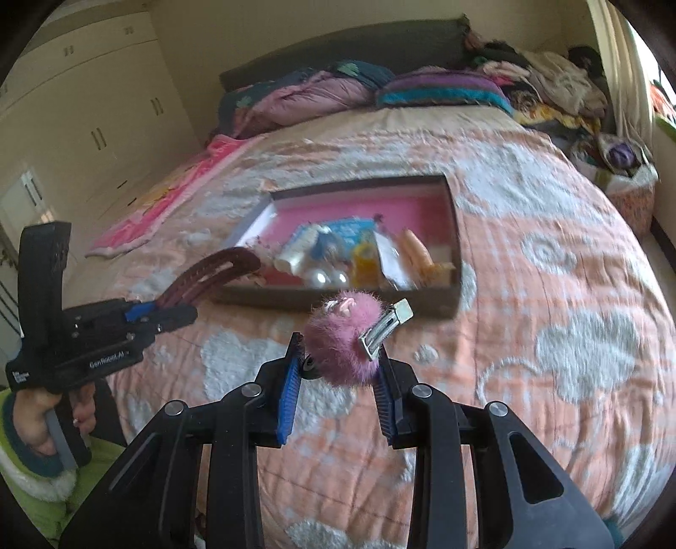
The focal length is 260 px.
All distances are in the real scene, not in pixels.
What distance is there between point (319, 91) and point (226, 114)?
560 millimetres

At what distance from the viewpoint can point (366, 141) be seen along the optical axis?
2.077ft

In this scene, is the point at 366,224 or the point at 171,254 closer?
the point at 366,224

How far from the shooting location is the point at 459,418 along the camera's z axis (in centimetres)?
6.4

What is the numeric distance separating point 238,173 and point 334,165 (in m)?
0.36

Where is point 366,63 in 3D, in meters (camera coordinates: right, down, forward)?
(0.159, -1.102, 1.000)

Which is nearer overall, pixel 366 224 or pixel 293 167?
pixel 366 224

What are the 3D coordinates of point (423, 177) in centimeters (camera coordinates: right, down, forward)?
(12.9, -14.8, 35.0)

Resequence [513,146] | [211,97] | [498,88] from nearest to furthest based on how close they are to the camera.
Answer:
[513,146] → [498,88] → [211,97]

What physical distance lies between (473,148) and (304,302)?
533 millimetres

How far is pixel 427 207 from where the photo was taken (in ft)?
1.12

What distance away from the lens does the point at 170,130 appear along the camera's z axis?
2039mm

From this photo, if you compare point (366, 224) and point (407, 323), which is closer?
point (407, 323)

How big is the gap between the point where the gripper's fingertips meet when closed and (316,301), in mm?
117

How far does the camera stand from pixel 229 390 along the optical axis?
8.88 inches

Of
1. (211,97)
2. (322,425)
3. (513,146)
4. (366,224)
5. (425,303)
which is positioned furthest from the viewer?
(211,97)

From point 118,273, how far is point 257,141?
0.93 m

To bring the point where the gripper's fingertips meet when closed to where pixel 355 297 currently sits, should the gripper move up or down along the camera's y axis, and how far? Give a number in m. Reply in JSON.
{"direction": "up", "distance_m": 0.027}

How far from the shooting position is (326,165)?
55.6cm

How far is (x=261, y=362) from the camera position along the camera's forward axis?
243 mm

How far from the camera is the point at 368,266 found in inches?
10.31

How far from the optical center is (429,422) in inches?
2.37

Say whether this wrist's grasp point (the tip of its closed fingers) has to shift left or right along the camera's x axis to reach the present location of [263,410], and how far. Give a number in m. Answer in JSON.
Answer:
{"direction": "left", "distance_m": 0.023}

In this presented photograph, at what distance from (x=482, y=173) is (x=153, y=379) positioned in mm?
613

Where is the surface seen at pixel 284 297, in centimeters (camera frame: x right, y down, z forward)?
(-5.1, 2.0, 25.3)

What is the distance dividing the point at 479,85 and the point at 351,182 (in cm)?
99.7

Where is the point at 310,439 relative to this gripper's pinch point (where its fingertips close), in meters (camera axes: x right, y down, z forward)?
(-0.021, 0.094, 0.049)
